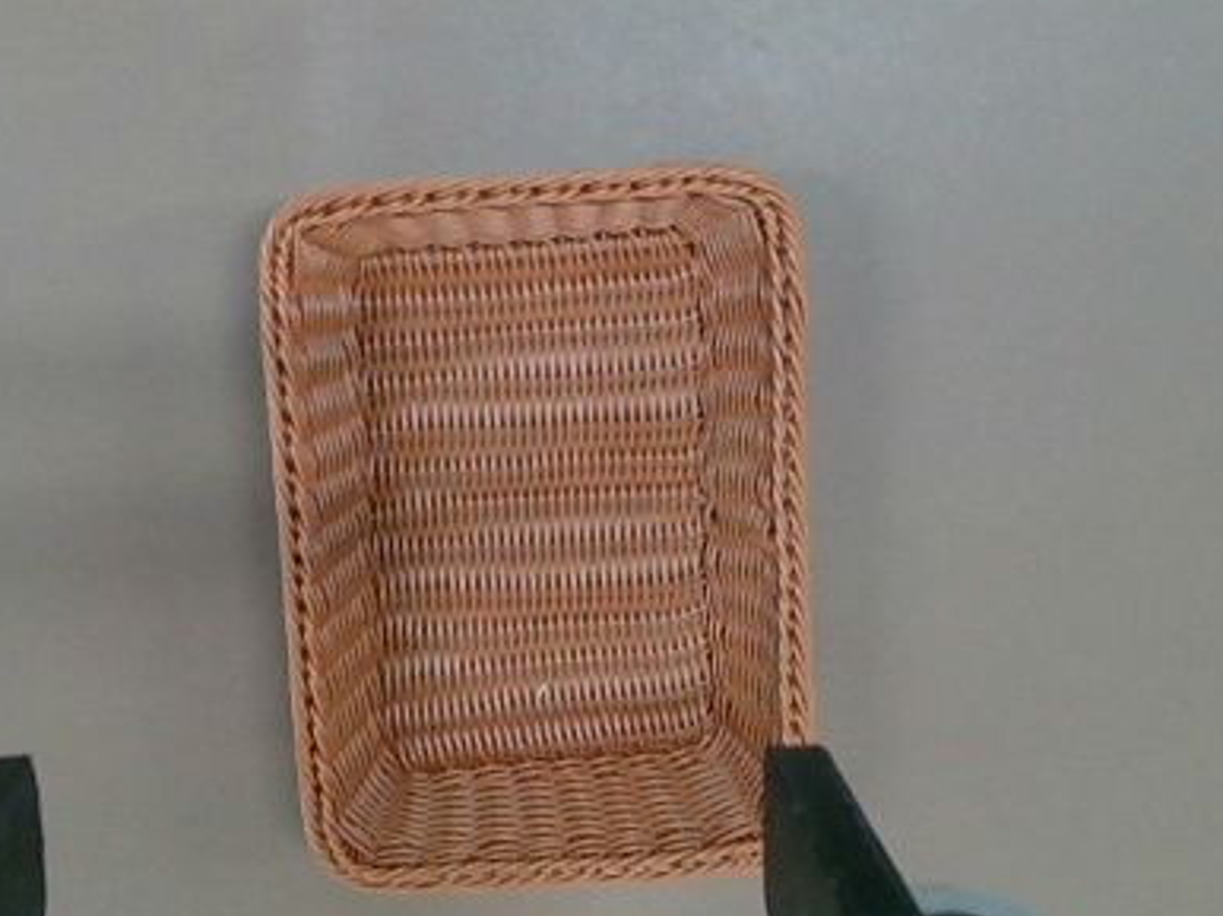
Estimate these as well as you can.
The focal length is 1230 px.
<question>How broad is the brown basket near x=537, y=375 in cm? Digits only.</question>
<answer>23.9</answer>
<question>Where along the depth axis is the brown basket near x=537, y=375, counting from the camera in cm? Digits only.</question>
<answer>60.9</answer>
